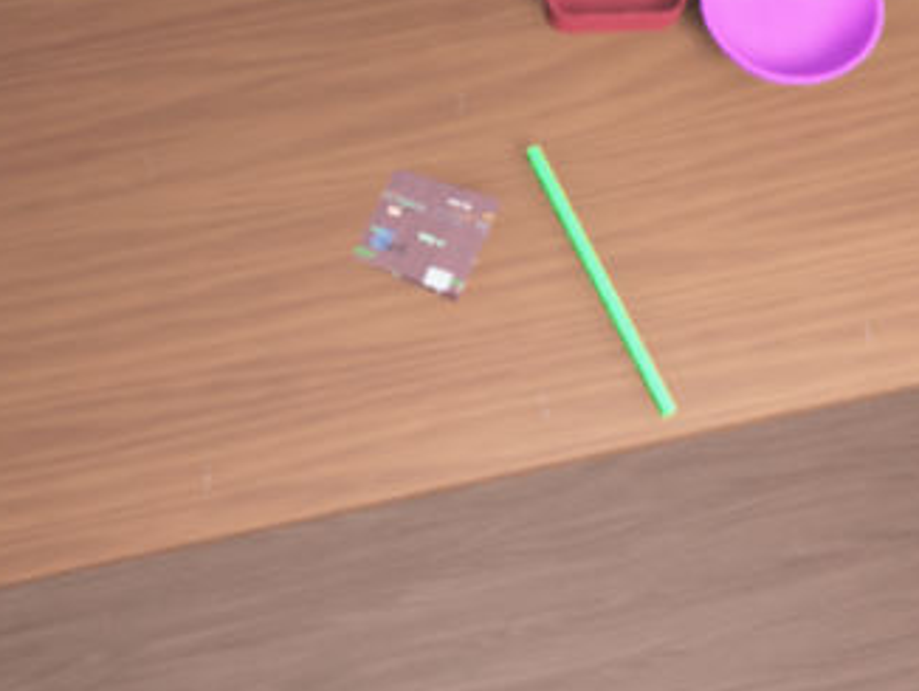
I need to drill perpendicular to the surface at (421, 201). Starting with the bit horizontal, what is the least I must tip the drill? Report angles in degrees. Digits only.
76
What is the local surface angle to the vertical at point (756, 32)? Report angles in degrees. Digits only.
89
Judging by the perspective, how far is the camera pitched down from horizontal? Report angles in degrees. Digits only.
73
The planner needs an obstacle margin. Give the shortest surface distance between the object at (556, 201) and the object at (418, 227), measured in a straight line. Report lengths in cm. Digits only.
4.1
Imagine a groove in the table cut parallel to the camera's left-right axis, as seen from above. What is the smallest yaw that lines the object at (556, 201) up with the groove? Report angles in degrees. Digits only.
65
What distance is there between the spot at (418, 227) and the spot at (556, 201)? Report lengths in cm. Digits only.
11.2
